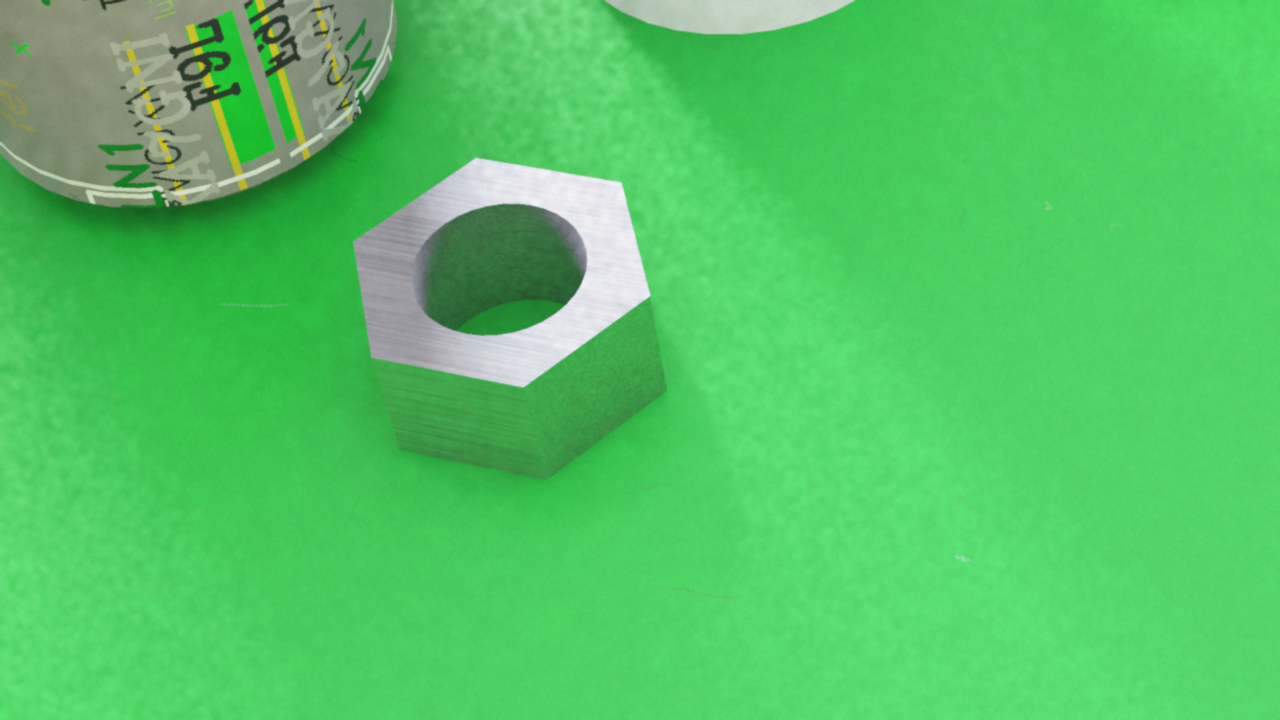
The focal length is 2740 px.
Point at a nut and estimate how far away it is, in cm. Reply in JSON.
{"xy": [489, 264], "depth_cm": 39.3}
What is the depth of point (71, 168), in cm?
41.1
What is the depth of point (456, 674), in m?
0.358
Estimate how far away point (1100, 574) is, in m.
0.356
